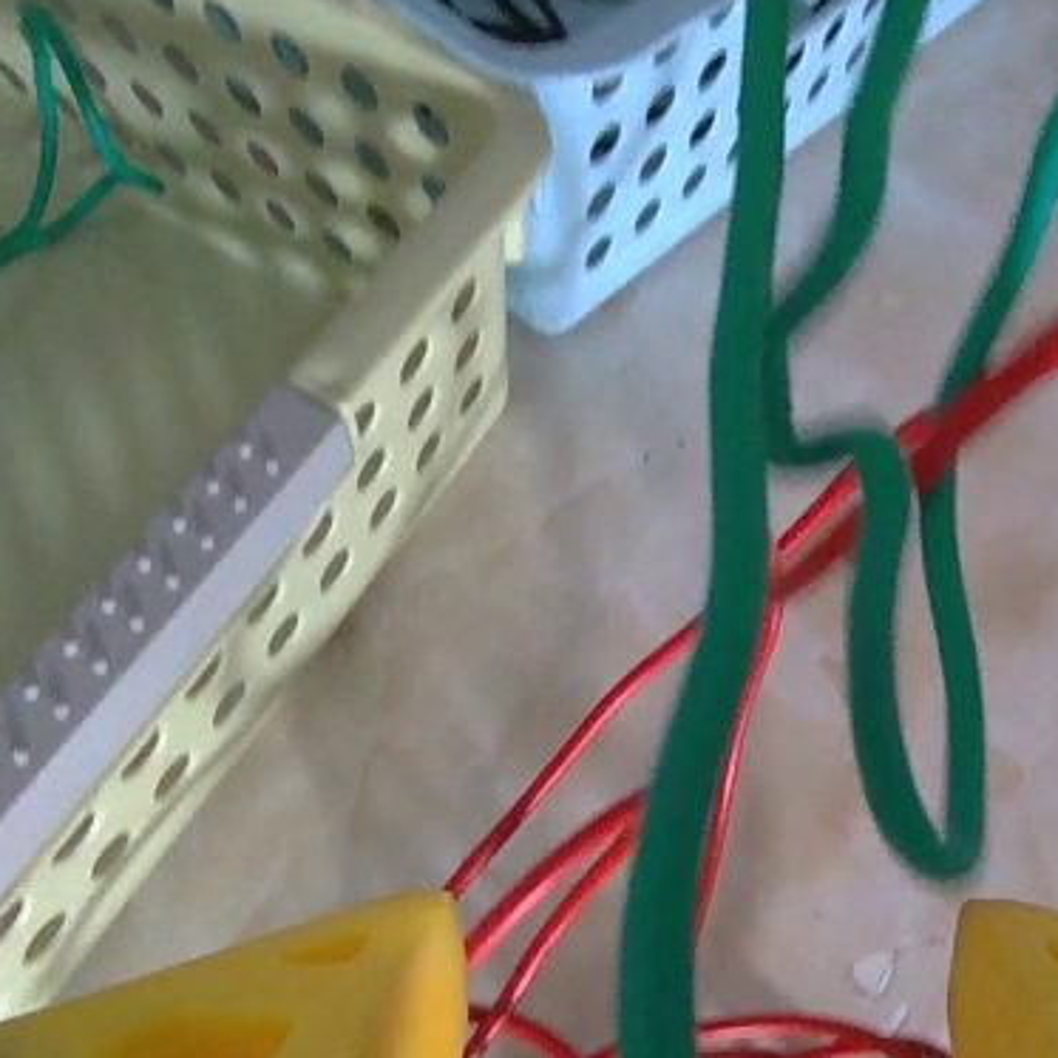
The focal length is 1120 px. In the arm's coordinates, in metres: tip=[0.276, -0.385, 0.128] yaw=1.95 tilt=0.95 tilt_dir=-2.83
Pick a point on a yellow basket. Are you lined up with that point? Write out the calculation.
Yellow basket: at (114, 469)
Where the gripper would land, going straight down: (646, 1053)
Offset right in the picture ≈ -0.112 m
Offset up in the picture ≈ 0.107 m
Picture right, in the arm's axes = (cos(yaw), sin(yaw)) = (cos(1.95), sin(1.95)) = (-0.370, 0.929)
Picture up, in the arm's axes = (-sin(yaw), cos(yaw)) = (-0.929, -0.370)
Move = offset right * picture right + offset up * picture up = -0.112 * (-0.370, 0.929) + 0.107 * (-0.929, -0.370) = (-0.058, -0.144) m
New position = tip + move = (0.276, -0.385) + (-0.058, -0.144) = (0.218, -0.529) m
Length of the move = sqrt((-0.058)^2 + (-0.144)^2) = 0.155 m
Lined up (within 0.02 m)? 0.155 >= 0.02, so no
